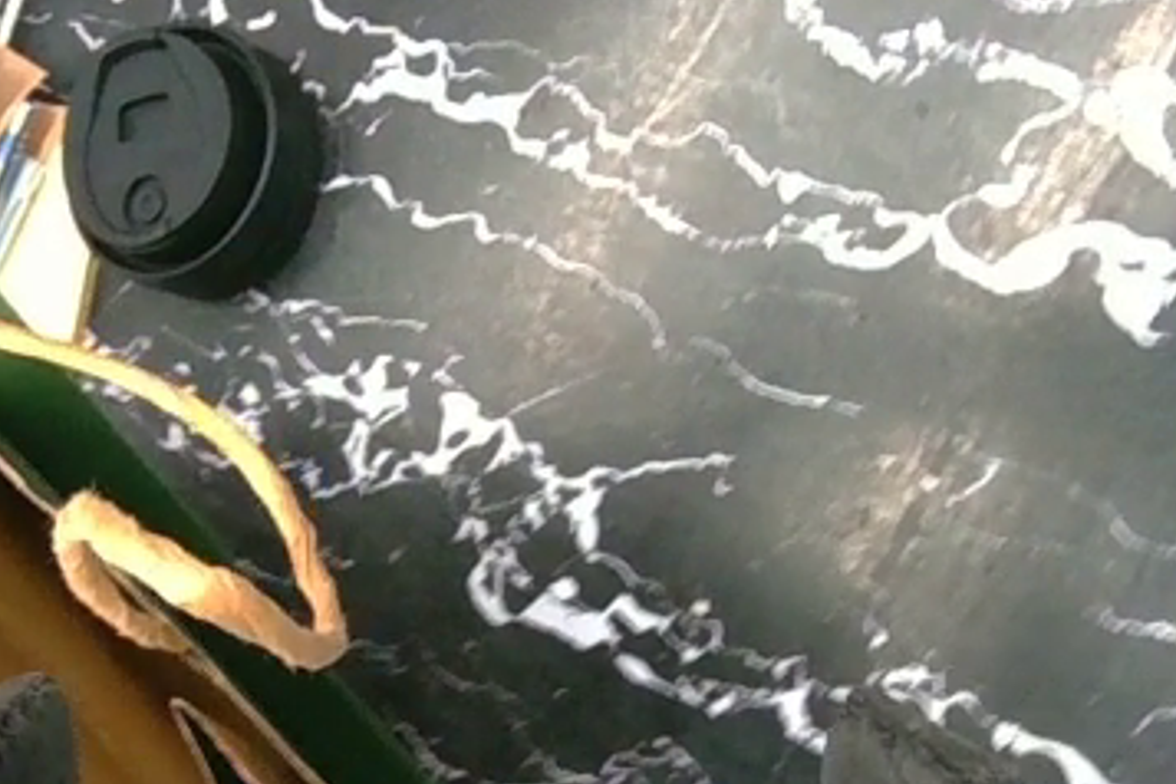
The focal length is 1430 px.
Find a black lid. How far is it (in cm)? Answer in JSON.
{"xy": [189, 120], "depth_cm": 45.6}
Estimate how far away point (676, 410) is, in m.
0.42
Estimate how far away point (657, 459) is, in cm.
42.2
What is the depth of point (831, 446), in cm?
39.9
